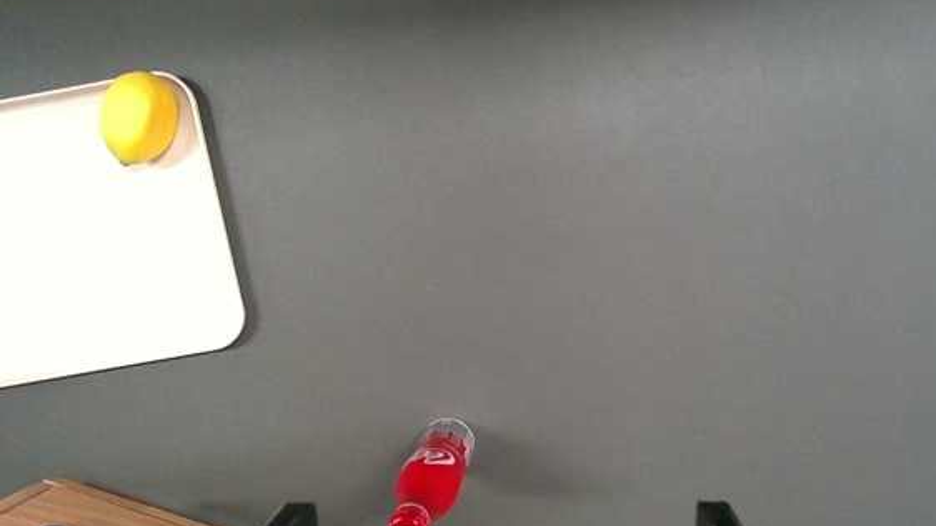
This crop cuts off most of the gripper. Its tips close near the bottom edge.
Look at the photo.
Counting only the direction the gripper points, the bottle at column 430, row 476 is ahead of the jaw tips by 35.9 cm.
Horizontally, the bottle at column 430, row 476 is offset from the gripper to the left.
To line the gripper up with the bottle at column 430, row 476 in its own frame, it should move 8.3 cm left and 14.5 cm down.
